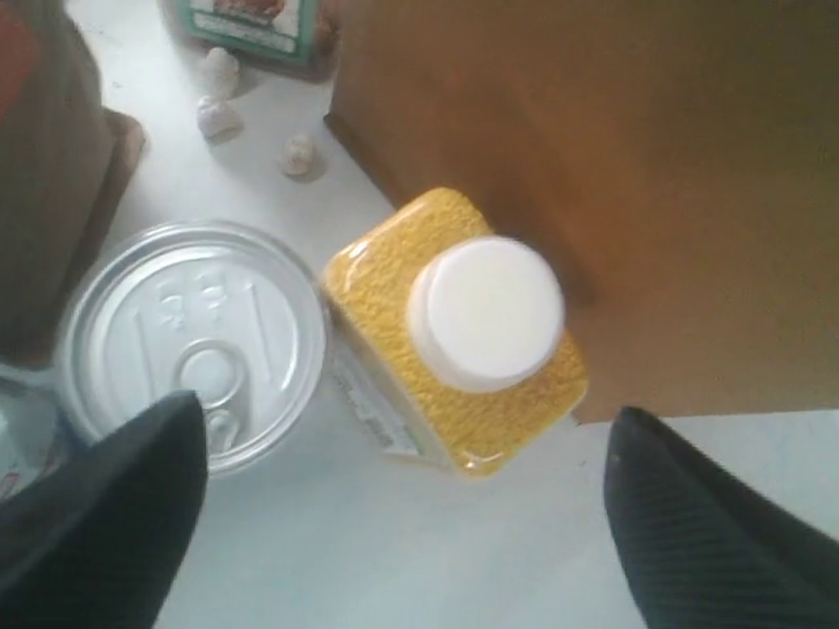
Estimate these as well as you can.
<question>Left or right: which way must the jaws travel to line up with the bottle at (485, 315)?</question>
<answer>Right.</answer>
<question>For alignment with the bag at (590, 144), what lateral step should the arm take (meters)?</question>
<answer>0.053 meters to the right.</answer>
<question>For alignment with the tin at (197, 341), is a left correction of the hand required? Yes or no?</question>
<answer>Yes.</answer>
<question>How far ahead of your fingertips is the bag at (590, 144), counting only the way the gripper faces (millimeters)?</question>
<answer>94 millimeters.</answer>
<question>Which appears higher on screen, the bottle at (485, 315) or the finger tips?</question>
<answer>The bottle at (485, 315).</answer>
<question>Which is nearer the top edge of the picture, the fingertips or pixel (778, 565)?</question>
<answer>The fingertips.</answer>
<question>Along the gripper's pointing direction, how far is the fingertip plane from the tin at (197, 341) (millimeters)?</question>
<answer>75 millimeters.</answer>
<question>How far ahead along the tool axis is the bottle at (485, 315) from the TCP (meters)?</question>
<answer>0.057 meters.</answer>
